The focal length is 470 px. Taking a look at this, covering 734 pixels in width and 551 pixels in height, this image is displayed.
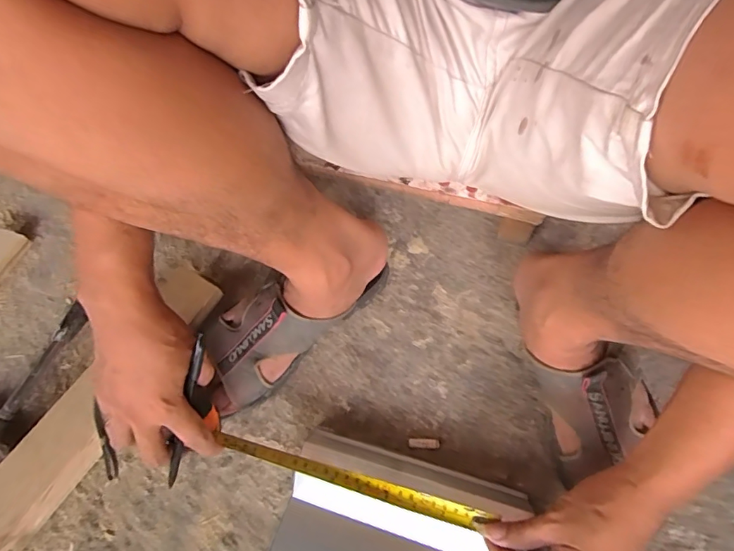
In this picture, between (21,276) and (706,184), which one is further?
(21,276)

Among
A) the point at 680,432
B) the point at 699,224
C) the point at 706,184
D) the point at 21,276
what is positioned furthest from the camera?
the point at 21,276

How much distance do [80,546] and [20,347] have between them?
24.4 cm

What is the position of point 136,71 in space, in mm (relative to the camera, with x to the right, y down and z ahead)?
(-75, -66, 154)

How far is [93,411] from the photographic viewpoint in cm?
46.5

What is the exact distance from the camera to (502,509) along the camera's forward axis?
433mm

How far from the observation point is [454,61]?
0.310 m

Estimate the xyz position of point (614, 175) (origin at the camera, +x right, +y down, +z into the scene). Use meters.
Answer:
(0.111, -0.045, 0.212)

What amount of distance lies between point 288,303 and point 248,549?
23.0 cm

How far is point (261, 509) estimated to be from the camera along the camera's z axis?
45.4 centimetres

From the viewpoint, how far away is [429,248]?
0.587 metres

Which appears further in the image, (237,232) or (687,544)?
(687,544)

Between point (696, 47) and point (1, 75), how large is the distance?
20.1 cm

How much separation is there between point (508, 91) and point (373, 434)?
35.9 centimetres

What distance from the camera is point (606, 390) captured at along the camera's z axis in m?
0.429

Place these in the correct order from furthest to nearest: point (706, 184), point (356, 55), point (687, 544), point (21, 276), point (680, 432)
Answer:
1. point (21, 276)
2. point (687, 544)
3. point (680, 432)
4. point (356, 55)
5. point (706, 184)

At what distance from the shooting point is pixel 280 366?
483mm

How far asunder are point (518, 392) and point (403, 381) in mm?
122

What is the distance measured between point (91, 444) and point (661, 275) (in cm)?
50.3

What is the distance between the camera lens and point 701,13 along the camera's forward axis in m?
0.141

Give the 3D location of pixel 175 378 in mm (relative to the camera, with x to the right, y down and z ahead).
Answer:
(-154, 82, 380)

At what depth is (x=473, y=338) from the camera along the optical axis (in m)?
0.529

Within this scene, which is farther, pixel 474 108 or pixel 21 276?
pixel 21 276
